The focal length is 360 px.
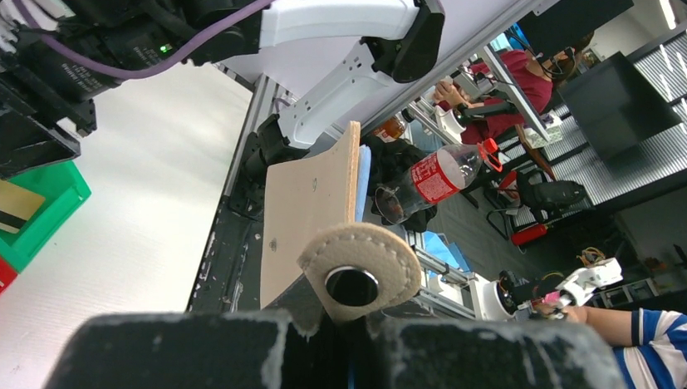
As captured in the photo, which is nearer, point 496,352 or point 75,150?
point 496,352

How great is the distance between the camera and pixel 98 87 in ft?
1.078

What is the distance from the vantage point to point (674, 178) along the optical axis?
3.433 meters

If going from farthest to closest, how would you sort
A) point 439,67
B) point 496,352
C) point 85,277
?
point 439,67 > point 85,277 > point 496,352

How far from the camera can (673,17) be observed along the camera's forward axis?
12.140ft

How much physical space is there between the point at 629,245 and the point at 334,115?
4495 mm

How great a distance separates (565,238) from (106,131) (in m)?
4.620

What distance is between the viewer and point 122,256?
478mm

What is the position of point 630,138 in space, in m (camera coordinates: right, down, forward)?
(3.031, -0.592, 3.687)

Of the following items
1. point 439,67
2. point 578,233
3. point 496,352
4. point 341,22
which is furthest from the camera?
point 578,233

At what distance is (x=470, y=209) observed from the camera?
3659mm

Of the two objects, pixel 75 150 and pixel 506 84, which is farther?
pixel 506 84

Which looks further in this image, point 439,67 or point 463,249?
point 463,249

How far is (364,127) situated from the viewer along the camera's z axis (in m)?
0.971

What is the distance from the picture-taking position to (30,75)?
0.293 meters

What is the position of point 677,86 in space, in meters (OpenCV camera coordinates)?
(3.432, -1.107, 3.589)

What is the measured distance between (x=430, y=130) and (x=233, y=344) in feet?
5.058

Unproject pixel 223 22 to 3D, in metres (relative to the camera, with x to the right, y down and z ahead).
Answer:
(-0.105, -0.151, 0.315)

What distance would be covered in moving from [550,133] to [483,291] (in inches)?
19.63

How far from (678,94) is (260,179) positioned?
4.715m

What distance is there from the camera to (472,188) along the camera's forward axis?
12.793ft

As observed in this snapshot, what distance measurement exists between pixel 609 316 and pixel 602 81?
4.115 m

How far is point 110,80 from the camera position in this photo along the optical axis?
0.328m
